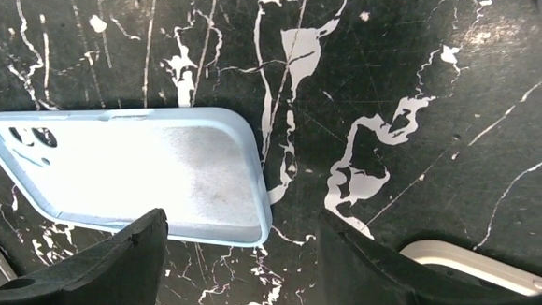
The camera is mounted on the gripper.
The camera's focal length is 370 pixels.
Q: Measured only along the gripper's pointing direction, how far away from the fingertips is the pale blue case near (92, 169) (m)? Tell me briefly.
A: 0.047 m from the fingertips.
Q: Estimate how far the pale blue case sits to the left or right of the gripper tips. Answer in m. Answer in a sentence.
A: That's 0.081 m left.
